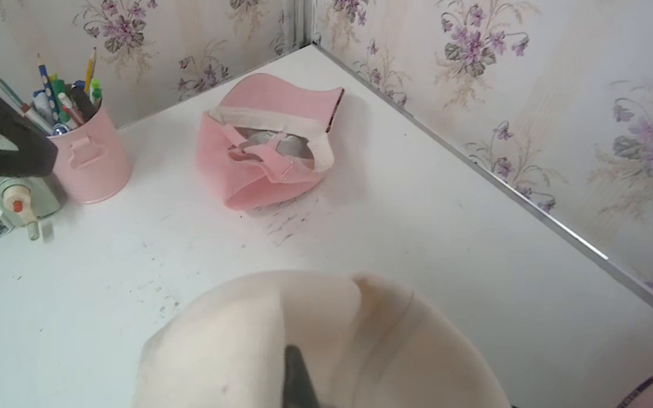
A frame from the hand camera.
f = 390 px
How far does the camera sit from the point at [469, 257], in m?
The point at [469, 257] sits about 0.482 m away.
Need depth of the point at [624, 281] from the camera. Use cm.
48.6 cm, roughly.
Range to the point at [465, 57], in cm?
It's about 53.3 cm away.
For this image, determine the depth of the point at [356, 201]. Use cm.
It's about 51.4 cm away.
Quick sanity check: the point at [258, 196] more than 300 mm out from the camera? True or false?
true
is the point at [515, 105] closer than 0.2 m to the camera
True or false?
false
